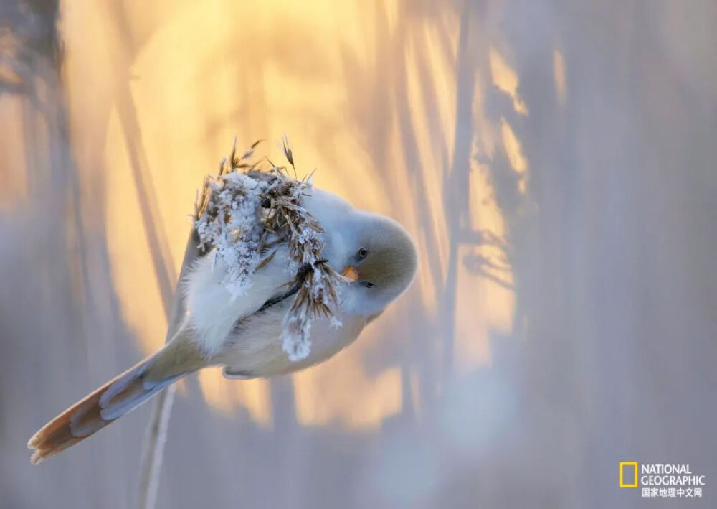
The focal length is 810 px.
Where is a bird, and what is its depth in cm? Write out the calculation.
Location: (254, 318)
Endpoints: (28, 444), (406, 232)
Apparent size = √((406 - 28)² + (444 - 232)²) = 433 px
Physical size ≈ 14.5 cm
Distance from the camera = focal length × physical size / apparent size = 810 × 14.5 / 433 = 27.1 cm
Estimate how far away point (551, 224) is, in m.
0.346
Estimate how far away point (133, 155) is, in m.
0.357
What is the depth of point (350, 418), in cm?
35.0
